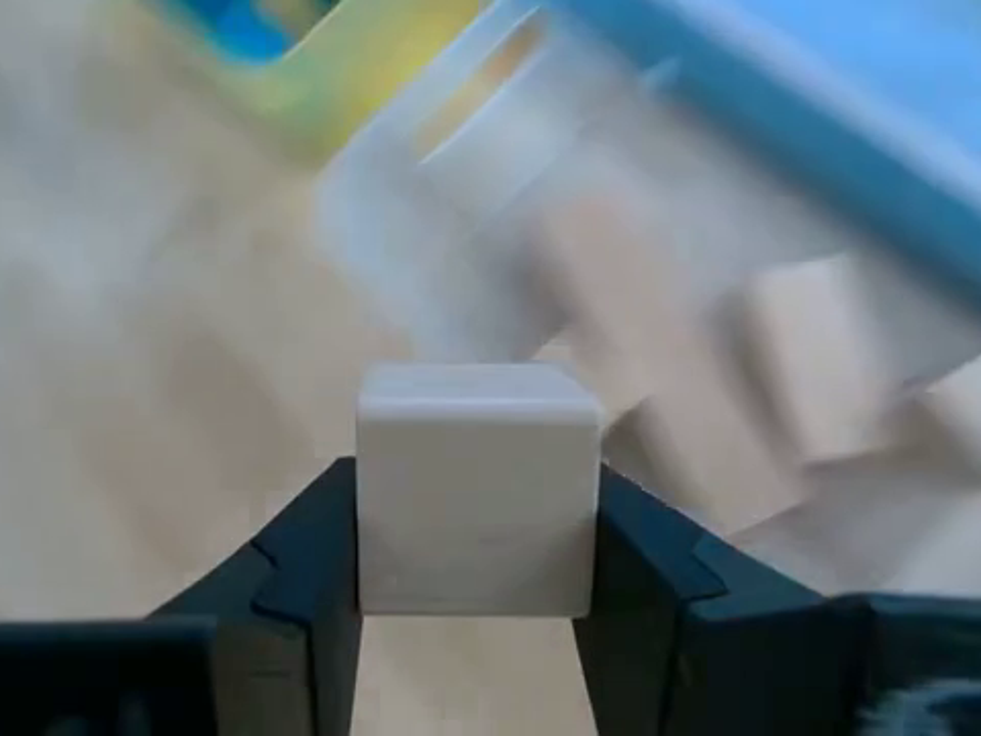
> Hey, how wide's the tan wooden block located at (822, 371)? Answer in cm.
About 4.0 centimetres across.
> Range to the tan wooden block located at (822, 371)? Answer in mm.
Depth: 216 millimetres.
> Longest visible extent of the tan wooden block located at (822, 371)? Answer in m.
It's 0.065 metres long.
